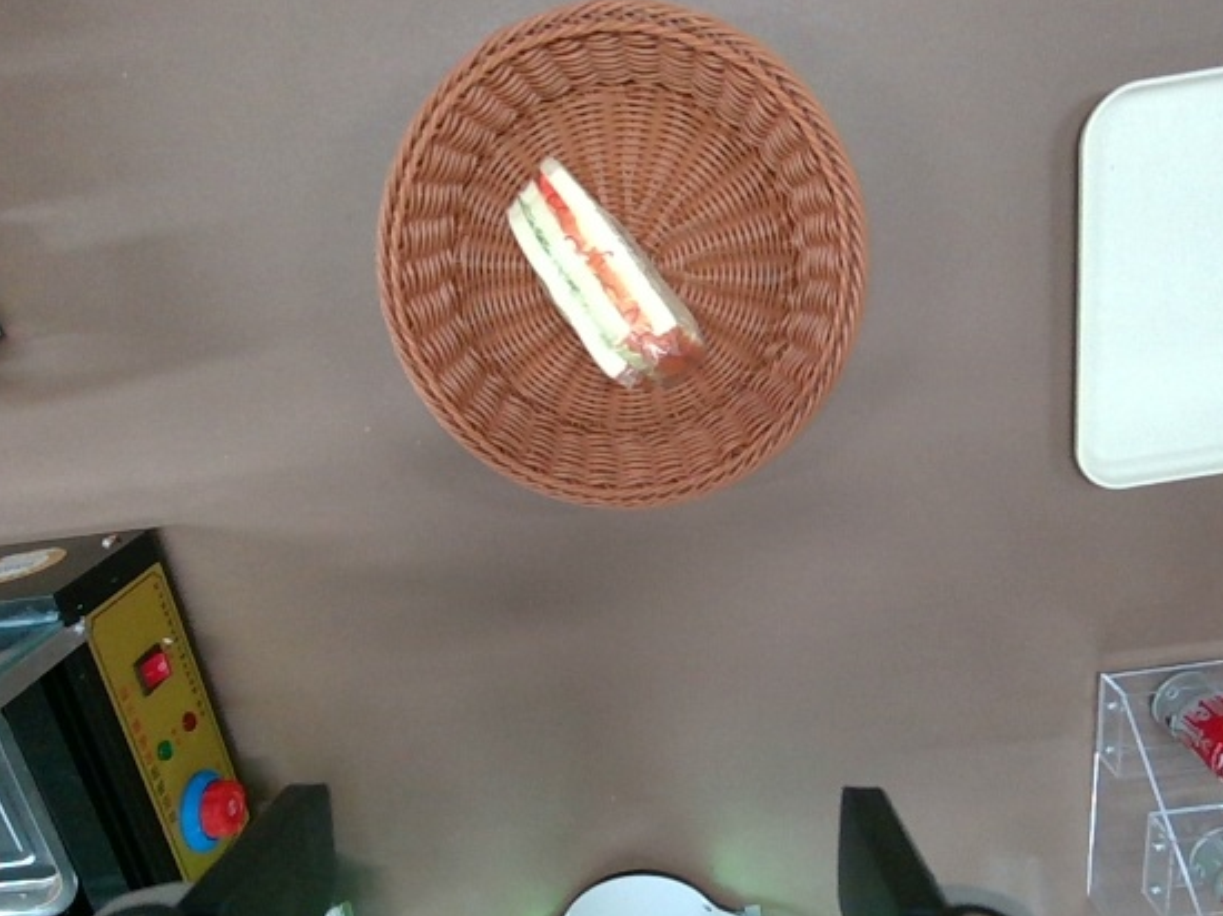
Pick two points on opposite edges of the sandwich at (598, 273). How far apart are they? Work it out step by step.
True span ~ 5.5 cm
Opposite edges: (556, 307), (634, 245)
Apparent span = sqrt((634 - 556)**2 + (307 - 245)**2) = 100 px
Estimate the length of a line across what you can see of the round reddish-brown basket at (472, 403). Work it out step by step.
True span ~ 28.8 cm
Opposite edges: (379, 253), (866, 253)
Apparent span = 866 - 379 = 487 px
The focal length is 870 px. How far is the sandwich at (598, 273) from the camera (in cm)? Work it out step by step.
Distance from the camera = focal length * true span / apparent span = 870 * 5.5 / 100 = 47.9 cm
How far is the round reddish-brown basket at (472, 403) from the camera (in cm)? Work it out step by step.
Distance from the camera = focal length * true span / apparent span = 870 * 28.8 / 487 = 51.4 cm
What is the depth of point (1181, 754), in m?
0.700
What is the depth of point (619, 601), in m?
0.653
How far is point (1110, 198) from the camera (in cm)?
55.2
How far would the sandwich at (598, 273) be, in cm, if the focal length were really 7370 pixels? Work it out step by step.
Distance from the camera = focal length * true span / apparent span = 7370 * 5.5 / 100 = 405.4 cm
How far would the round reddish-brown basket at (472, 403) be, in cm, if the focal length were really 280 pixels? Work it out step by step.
Distance from the camera = focal length * true span / apparent span = 280 * 28.8 / 487 = 16.6 cm
